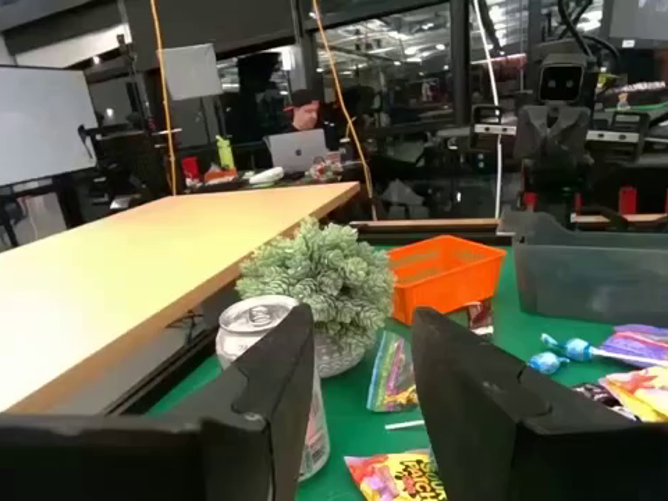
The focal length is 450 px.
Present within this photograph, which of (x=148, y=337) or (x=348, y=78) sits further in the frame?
(x=348, y=78)

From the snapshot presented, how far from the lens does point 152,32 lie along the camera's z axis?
10.068 ft

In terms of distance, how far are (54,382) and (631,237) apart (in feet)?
2.198

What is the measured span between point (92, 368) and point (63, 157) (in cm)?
337.2

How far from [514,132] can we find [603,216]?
30.9 centimetres

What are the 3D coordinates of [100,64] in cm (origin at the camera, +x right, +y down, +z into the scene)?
(-188.2, -149.9, 352.1)

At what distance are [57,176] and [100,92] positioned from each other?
833 millimetres

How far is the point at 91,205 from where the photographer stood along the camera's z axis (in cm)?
343.6

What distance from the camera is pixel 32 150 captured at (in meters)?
3.066

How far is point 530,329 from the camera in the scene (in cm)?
47.8

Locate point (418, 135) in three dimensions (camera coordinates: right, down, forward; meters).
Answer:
(0.608, -0.836, 3.330)

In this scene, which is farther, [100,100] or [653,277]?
[100,100]

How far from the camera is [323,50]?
3149 millimetres

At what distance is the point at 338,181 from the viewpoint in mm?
2236

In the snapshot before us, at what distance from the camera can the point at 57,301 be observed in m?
0.682

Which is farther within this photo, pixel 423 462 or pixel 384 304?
pixel 384 304

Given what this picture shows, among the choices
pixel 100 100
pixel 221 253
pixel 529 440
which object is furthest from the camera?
pixel 100 100

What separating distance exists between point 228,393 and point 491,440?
4.0 centimetres

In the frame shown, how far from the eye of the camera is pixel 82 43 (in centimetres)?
348.4

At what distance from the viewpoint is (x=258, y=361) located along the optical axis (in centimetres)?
7.6

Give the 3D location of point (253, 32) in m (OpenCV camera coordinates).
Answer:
(-0.548, -1.482, 3.040)

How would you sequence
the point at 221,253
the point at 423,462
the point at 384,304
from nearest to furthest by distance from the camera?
the point at 423,462, the point at 384,304, the point at 221,253

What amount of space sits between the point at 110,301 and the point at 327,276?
426 millimetres
